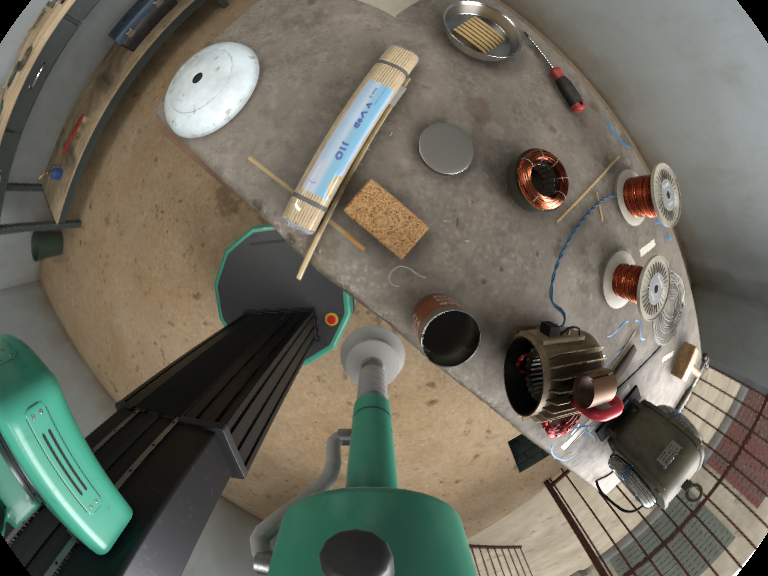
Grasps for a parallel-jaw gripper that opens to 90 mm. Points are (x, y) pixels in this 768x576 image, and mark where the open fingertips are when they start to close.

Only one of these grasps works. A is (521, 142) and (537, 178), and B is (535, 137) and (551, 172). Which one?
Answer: A

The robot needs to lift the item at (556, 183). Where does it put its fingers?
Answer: [[504, 201], [537, 185]]

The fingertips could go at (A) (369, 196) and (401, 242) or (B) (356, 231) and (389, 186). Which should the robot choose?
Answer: B

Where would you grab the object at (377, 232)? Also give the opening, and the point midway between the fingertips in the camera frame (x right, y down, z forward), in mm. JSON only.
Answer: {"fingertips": [[367, 240], [403, 198]], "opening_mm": 84, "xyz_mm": [2, -102, 398]}

